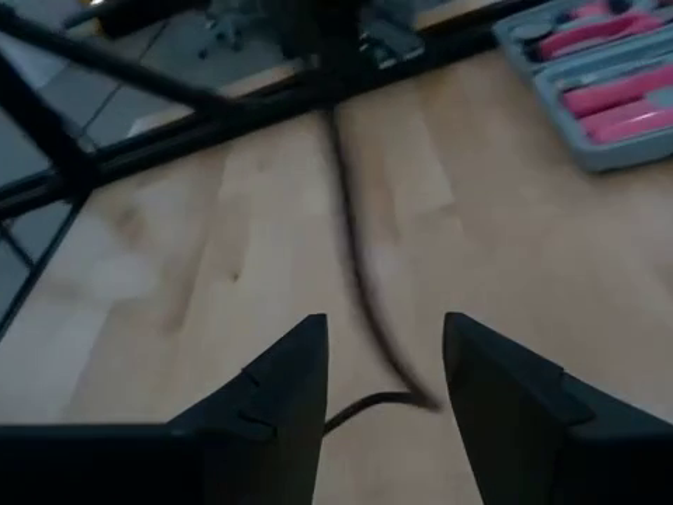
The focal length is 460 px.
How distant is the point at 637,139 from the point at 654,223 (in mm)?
57

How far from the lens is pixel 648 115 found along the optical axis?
294 millimetres

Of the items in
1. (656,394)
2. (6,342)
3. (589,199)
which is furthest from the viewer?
(6,342)

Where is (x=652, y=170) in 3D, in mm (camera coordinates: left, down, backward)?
(-204, -53, -289)

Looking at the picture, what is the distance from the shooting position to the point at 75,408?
0.319 metres

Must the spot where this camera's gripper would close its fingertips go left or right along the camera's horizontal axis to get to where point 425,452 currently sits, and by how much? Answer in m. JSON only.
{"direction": "right", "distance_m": 0.031}

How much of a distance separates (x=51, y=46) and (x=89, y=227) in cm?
19.1

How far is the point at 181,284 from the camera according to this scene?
0.378 m

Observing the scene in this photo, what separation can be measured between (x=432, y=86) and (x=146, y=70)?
30.7 cm

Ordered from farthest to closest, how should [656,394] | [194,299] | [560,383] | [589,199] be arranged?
1. [194,299]
2. [589,199]
3. [656,394]
4. [560,383]

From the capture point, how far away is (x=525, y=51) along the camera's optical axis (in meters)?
0.413

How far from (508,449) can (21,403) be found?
38.7cm

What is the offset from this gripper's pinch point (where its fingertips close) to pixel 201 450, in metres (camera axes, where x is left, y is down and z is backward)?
(0.023, -0.003, 0.071)

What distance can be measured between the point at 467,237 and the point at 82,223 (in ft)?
1.438

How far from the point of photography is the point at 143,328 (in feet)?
1.163

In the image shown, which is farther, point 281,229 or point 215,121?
point 215,121

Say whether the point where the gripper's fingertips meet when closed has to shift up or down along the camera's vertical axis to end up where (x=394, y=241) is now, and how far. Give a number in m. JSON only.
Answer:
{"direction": "up", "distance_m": 0.027}

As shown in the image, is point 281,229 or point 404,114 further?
point 404,114

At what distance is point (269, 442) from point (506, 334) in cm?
21.5

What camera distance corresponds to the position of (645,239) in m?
0.256

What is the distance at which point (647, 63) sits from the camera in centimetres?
34.0

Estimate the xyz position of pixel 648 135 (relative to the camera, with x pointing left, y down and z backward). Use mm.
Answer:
(-195, -73, -280)

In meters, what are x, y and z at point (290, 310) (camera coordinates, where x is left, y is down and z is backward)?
(0.031, 0.040, -0.313)

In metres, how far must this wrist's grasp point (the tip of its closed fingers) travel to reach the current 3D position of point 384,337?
0.167

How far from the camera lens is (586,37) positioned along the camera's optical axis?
1.306 feet

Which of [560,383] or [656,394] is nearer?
[560,383]

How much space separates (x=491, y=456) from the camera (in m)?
0.077
